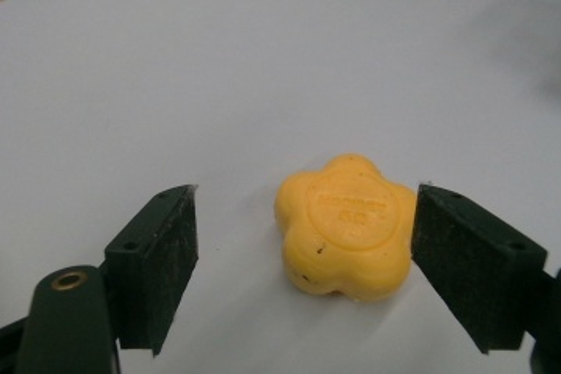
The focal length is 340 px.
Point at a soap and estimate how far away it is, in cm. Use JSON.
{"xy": [344, 227], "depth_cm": 13.4}
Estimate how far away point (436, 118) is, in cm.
21.4
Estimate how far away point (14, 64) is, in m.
0.24
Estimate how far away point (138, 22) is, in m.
0.27
